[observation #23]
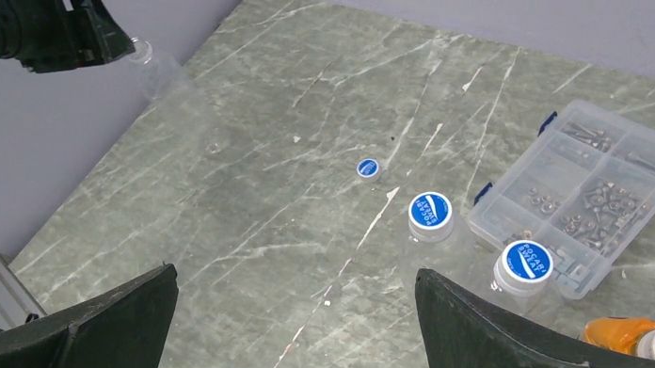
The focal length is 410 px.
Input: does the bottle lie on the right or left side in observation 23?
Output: Right.
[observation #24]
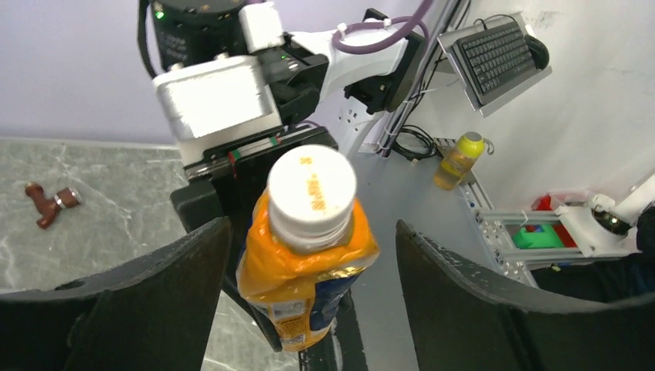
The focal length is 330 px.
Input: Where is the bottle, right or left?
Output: Right.
